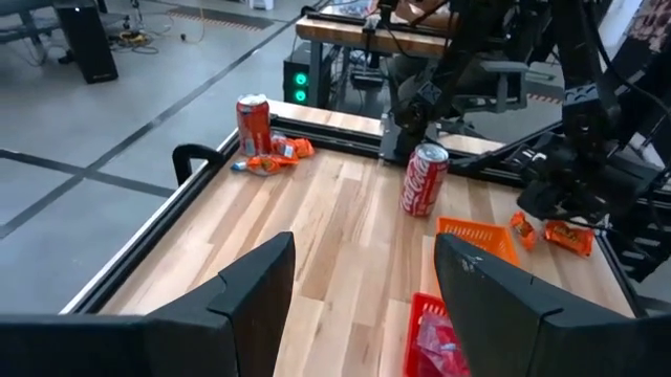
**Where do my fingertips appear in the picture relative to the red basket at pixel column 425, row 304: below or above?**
The fingertips appear above the red basket at pixel column 425, row 304 in the picture.

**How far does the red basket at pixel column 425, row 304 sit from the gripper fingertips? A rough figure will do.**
36 centimeters from the fingertips.

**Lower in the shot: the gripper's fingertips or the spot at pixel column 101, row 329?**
In the shot, the spot at pixel column 101, row 329 appears lower than the gripper's fingertips.

